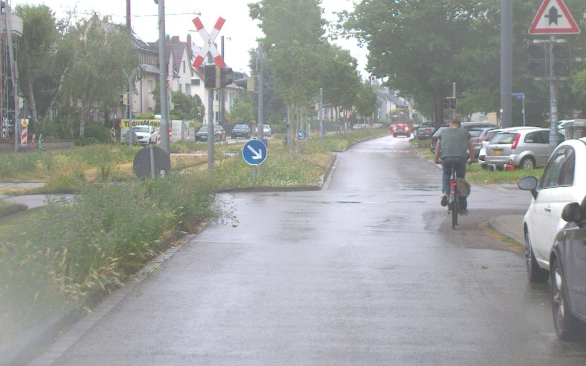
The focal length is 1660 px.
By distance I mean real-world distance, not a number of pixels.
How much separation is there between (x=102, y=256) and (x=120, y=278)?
0.89 feet

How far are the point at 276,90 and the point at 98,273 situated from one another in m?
29.5

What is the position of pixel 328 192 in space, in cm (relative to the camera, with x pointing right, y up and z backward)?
(83, -23, -3931)

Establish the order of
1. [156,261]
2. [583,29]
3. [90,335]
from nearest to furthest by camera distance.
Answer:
1. [90,335]
2. [156,261]
3. [583,29]

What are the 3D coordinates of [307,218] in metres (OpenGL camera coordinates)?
(0.35, -0.84, -39.35)

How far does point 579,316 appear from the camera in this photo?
39.2ft

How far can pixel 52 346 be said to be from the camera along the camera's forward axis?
36.5 ft

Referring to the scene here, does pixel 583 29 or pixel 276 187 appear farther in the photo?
pixel 276 187

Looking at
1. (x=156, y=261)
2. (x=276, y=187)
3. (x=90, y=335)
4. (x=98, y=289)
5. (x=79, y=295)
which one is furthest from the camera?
(x=276, y=187)

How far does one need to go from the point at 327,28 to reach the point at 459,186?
26.9m

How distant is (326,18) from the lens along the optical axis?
5183 cm

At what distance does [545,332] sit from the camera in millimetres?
12441

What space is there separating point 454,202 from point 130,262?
10112mm

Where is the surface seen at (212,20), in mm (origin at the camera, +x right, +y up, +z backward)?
(-1911, 3855, -39534)

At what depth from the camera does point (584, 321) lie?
11.9 meters

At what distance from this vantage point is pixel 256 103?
127ft

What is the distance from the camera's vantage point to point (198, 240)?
69.9 ft

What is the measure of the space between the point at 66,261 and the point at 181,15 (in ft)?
88.8

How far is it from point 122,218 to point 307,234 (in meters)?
22.8

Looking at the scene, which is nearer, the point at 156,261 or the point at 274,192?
the point at 156,261

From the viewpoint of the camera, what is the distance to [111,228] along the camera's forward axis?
1417 cm

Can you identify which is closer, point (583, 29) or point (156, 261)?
point (156, 261)

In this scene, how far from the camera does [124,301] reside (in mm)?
14223
